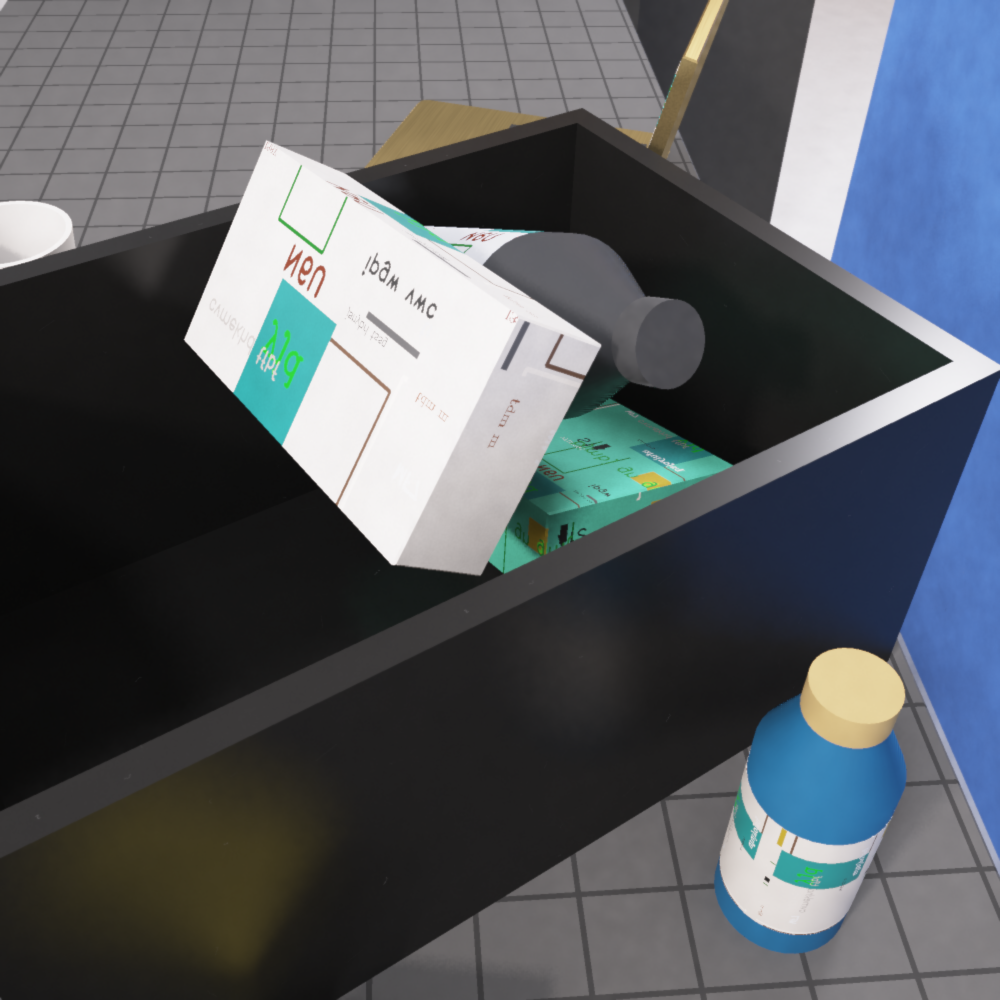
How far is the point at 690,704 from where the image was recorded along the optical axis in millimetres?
440

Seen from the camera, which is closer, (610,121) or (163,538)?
(163,538)

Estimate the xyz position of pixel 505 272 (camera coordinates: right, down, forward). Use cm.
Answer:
(0.2, -8.2, 41.3)

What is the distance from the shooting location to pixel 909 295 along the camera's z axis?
129.2cm

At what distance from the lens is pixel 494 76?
1.019 meters

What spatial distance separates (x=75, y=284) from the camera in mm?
466

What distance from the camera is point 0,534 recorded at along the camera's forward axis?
0.516 m

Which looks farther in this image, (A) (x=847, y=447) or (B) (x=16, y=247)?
(B) (x=16, y=247)

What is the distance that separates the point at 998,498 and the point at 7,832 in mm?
1033

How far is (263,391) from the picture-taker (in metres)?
0.437

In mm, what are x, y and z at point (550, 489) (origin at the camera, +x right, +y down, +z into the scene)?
(20, -4, 446)

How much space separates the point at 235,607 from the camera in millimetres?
550

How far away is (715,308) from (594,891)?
0.262m

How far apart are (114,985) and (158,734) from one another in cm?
17.5

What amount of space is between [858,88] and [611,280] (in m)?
2.364

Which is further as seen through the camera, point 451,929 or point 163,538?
point 163,538

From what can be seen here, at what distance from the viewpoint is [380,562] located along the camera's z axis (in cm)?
57.4
